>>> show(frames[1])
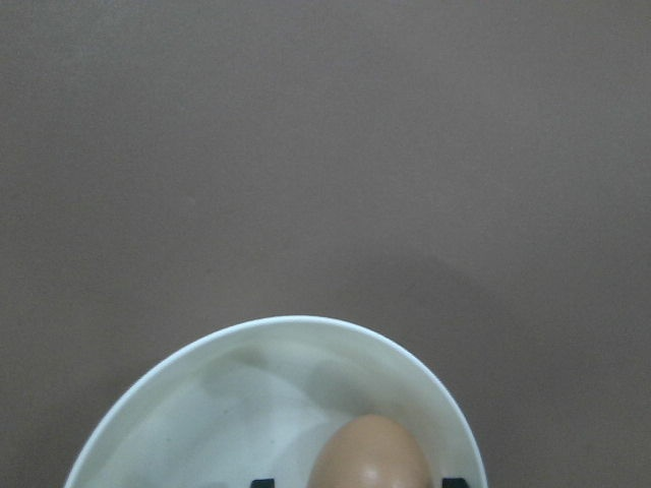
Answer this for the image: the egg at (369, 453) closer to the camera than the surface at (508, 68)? yes
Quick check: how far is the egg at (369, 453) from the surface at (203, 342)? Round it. Roughly 6 cm in a straight line.
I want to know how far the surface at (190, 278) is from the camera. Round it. Approximately 17 cm.
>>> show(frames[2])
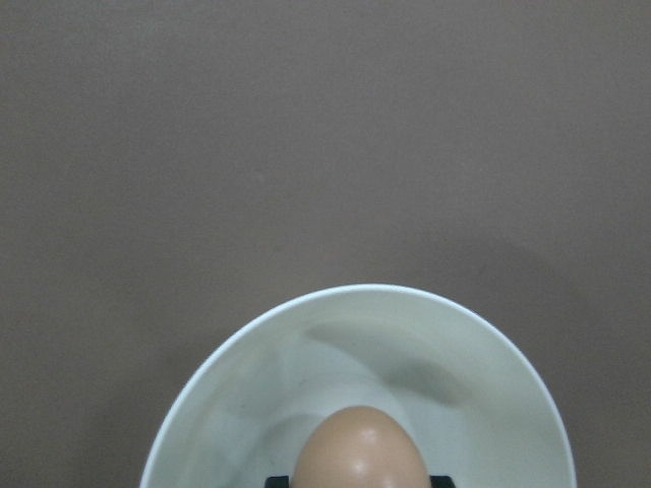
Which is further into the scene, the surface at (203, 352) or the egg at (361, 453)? The surface at (203, 352) sits farther back.
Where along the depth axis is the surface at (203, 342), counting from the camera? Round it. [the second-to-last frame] About 13 cm from the camera.
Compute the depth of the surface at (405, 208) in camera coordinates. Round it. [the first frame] That's 20 cm.
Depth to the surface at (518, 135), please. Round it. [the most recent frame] It's roughly 20 cm from the lens.
